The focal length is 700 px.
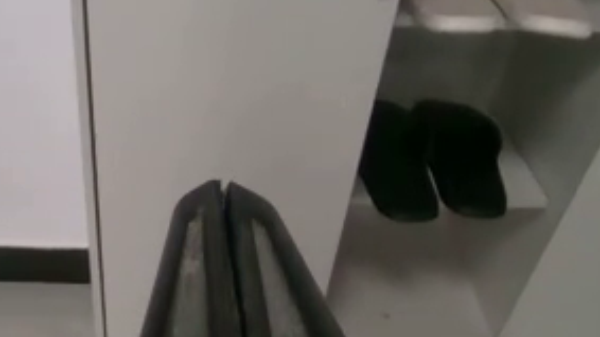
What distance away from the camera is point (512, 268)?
40.33 inches

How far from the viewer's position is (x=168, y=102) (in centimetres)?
67.2

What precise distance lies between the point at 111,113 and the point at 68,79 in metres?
0.336

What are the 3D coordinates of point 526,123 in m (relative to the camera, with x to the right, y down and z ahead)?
(0.297, -0.057, 1.025)

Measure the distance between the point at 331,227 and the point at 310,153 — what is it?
106 millimetres

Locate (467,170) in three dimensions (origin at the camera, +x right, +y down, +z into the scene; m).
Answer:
(0.205, 0.005, 0.947)

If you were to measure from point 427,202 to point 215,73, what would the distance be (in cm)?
34.7

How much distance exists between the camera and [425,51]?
1066 millimetres

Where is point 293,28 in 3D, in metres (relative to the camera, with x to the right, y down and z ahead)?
(-0.010, -0.125, 0.652)

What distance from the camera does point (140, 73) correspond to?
25.46 inches

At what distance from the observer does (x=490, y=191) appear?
926mm

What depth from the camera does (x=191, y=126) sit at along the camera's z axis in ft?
2.276

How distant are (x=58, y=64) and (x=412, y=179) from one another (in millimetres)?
508

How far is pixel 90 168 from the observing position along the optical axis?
686mm

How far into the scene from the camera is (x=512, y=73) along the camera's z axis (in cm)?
108.2

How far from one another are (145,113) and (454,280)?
25.85 inches

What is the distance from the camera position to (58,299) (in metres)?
1.164
